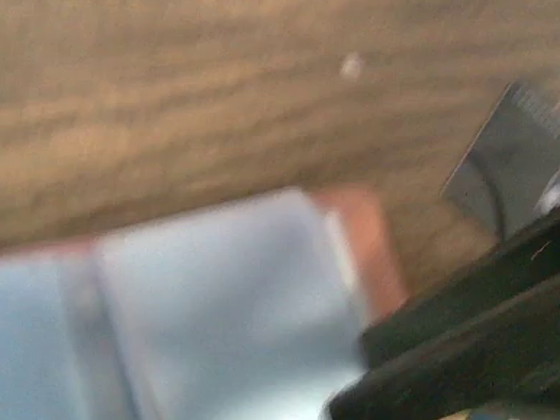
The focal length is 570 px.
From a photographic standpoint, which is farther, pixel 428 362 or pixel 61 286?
pixel 61 286

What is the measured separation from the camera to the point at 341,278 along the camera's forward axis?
0.490 feet

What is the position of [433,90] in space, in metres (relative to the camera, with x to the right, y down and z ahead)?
(0.046, -0.036, 0.178)

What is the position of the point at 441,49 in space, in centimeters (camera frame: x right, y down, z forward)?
(5.0, -5.0, 18.4)

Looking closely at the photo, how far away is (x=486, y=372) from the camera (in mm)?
83

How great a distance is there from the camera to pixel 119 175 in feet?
0.459

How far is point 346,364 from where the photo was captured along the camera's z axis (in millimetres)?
140

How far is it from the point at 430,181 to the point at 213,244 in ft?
0.226

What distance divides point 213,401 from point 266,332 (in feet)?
0.068

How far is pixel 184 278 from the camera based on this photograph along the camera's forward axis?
0.132 m

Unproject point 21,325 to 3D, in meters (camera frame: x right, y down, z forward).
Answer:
(-0.054, 0.024, 0.114)

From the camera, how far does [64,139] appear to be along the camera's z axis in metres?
0.138

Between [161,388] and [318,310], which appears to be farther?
[318,310]

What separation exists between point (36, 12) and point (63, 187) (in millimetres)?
47

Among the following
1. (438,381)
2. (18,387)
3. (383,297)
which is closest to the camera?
(438,381)

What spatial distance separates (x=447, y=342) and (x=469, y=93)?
114 mm

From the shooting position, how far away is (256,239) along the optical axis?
143 millimetres

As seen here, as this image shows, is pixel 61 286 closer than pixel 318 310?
Yes

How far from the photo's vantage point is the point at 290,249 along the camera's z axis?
0.481 feet

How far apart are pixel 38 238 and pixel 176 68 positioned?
0.057 metres

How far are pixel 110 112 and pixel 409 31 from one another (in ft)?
0.315

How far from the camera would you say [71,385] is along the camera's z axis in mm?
114

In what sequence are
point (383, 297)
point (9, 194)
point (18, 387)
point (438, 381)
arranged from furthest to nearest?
point (383, 297)
point (9, 194)
point (18, 387)
point (438, 381)
